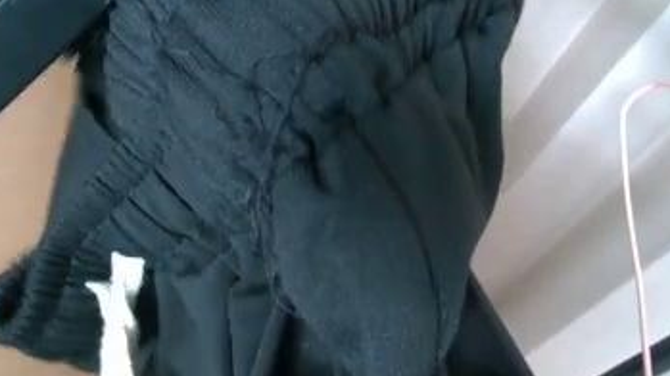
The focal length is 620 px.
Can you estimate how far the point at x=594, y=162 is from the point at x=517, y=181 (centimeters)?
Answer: 12.9
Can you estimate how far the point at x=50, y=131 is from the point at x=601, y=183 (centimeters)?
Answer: 120.0
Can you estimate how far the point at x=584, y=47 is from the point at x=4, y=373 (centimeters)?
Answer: 111.0
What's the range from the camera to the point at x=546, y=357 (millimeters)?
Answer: 981
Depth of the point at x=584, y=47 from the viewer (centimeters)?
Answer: 75.3
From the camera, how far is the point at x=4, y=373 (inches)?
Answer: 44.1
